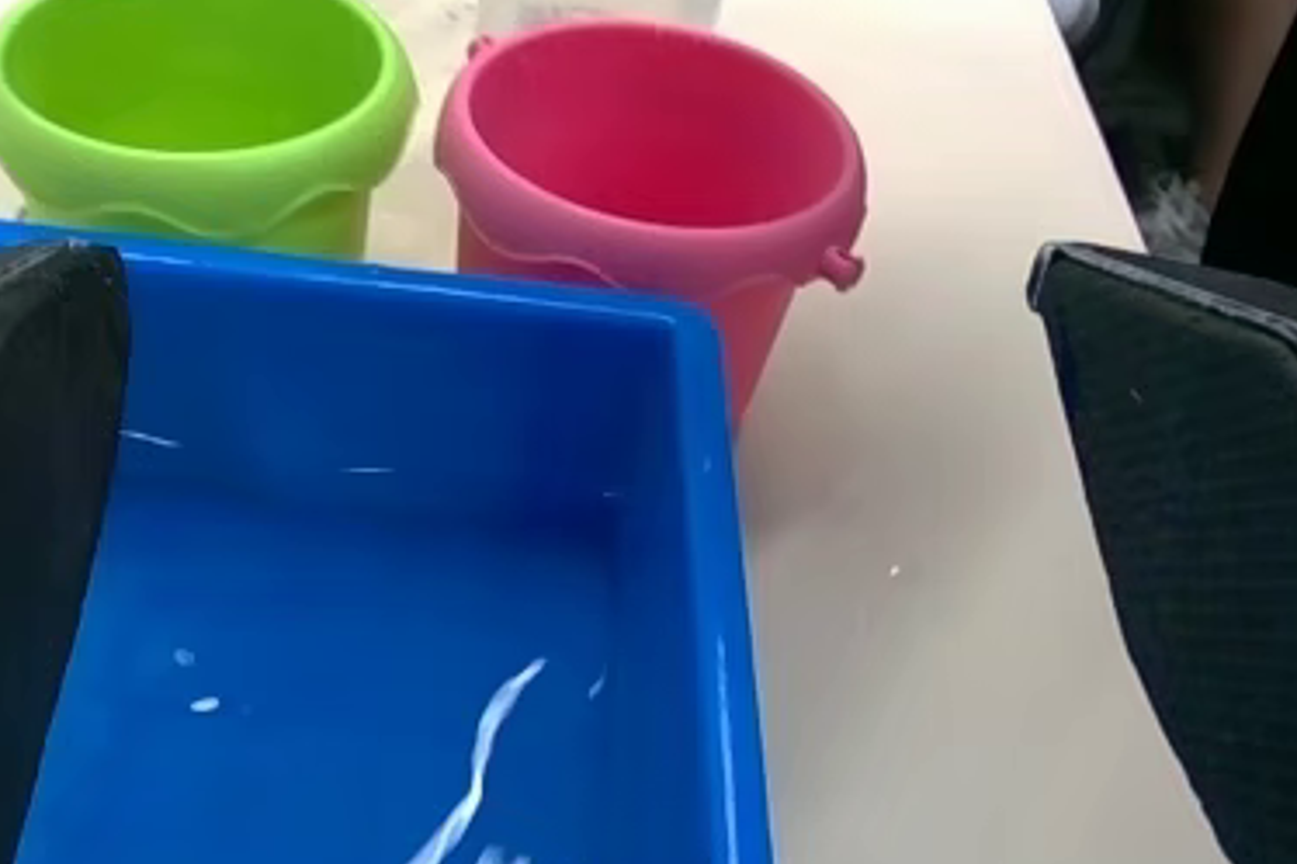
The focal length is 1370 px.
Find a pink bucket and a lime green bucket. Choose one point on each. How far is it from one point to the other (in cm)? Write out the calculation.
Pink bucket: pixel (646, 157), depth ≈ 39.7 cm
Lime green bucket: pixel (223, 105), depth ≈ 40.0 cm
Gap across the image ≈ 12.4 cm
Depth gap = 40.0 - 39.7 = 0.3 cm
Straight-line distance = sqrt(gap across the image^2 + depth gap^2) = sqrt(12.4^2 + 0.3^2) = 12.4 cm
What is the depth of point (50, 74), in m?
0.36
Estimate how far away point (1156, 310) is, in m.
0.08
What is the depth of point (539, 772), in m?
0.29
